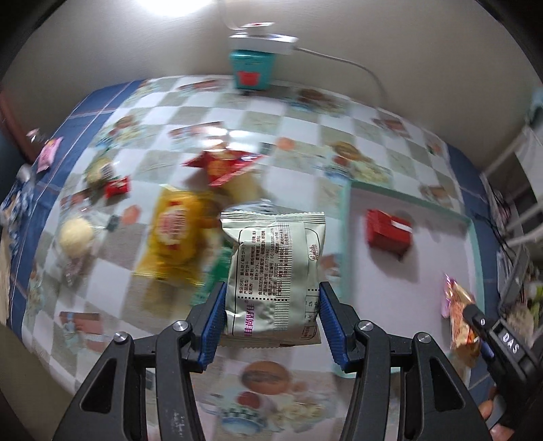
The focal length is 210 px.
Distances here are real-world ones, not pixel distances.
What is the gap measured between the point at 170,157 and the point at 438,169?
52.1 cm

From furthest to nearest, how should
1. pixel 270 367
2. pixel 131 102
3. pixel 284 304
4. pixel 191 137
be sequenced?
pixel 131 102 > pixel 191 137 > pixel 270 367 > pixel 284 304

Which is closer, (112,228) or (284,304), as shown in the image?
(284,304)

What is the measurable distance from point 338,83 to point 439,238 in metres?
0.383

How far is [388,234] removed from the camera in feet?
0.719

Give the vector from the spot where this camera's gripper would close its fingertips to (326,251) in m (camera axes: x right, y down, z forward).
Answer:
(0.066, -0.013, 0.108)

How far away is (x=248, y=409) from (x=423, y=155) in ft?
1.745

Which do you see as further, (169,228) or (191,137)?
(191,137)

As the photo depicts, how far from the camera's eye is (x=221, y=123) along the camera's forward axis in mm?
308

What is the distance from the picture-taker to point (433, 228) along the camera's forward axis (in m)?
0.269

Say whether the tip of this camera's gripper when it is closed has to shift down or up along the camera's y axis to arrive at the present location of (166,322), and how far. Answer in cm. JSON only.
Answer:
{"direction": "down", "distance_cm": 6.2}

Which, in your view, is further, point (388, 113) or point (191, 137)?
point (388, 113)

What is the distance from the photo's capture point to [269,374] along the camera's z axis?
0.596 feet

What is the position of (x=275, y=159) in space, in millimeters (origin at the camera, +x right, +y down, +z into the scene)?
(6, -104, 284)

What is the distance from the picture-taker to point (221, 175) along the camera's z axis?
21.7 centimetres

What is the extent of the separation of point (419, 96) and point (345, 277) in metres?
0.473

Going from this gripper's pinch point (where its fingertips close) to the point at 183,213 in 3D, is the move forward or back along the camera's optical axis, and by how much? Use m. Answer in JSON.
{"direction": "forward", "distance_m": 0.065}

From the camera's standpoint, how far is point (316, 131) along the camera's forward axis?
31.9cm

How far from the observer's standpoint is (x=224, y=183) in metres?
0.226

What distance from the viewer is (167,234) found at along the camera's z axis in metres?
0.189

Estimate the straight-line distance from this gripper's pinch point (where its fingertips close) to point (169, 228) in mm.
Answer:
123

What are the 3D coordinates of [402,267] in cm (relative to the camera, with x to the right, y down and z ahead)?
(17.6, 4.6, 23.7)

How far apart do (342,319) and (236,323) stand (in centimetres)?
5.3

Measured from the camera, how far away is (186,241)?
0.192 meters

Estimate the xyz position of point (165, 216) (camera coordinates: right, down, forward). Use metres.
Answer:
(-0.107, -0.017, 0.193)

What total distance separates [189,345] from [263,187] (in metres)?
0.224

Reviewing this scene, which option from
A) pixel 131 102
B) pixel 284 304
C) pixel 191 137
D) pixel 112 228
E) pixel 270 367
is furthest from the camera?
pixel 131 102
